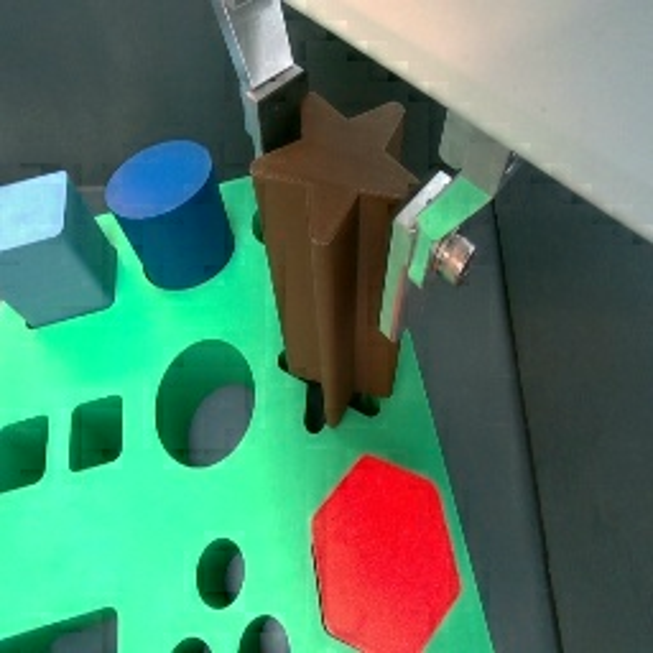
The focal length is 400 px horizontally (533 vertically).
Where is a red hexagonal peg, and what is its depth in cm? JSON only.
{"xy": [386, 549], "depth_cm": 13.1}
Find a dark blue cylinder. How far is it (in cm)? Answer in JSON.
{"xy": [169, 205], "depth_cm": 18.9}
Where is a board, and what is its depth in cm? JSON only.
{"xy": [154, 524], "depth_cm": 18.7}
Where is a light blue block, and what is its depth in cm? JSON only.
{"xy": [36, 243], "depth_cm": 18.7}
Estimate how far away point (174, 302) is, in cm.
22.9
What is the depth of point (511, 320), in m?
0.27
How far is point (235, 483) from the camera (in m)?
0.19
